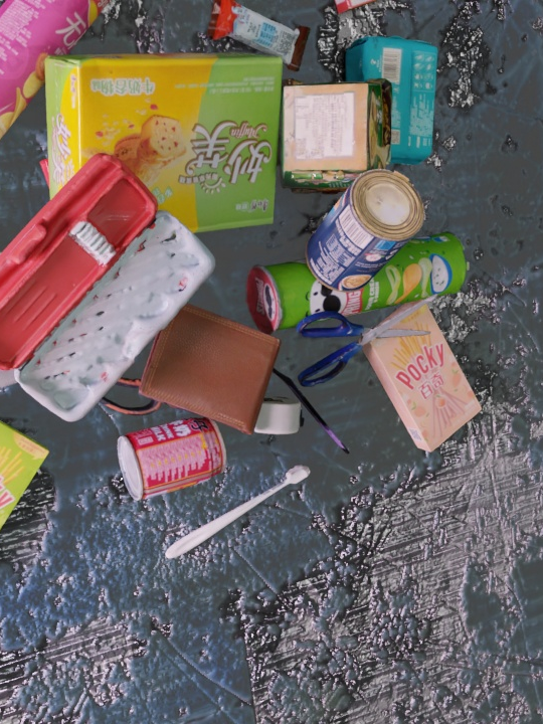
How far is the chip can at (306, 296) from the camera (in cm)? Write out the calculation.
Edge pixels: (246, 303), (467, 262)
Actual span across the view ≈ 23.6 cm
Span in pixels = √((467 − 246)² + (303 − 262)²) = 225 px
Focal length ≈ 920 px
Depth = focal length × actual span ÷ span in pixels = 920 × 23.6 ÷ 225 = 96.5 cm
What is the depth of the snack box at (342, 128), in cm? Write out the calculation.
Edge pixels: (336, 83), (336, 191)
Actual span across the view ≈ 10.5 cm
Span in pixels = 191 − 83 = 108 px
Depth = focal length × actual span ÷ span in pixels = 920 × 10.5 ÷ 108 = 89.4 cm
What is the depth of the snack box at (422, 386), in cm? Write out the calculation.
Edge pixels: (390, 315), (455, 433)
Actual span across the view ≈ 15.1 cm
Span in pixels = √((455 − 390)² + (433 − 315)²) = 135 px
Depth = focal length × actual span ÷ span in pixels = 920 × 15.1 ÷ 135 = 102.9 cm
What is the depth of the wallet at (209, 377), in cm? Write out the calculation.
Edge pixels: (152, 344), (267, 386)
Actual span across the view ≈ 12.0 cm
Span in pixels = √((267 − 152)² + (386 − 344)²) = 122 px
Depth = focal length × actual span ÷ span in pixels = 920 × 12.0 ÷ 122 = 90.5 cm
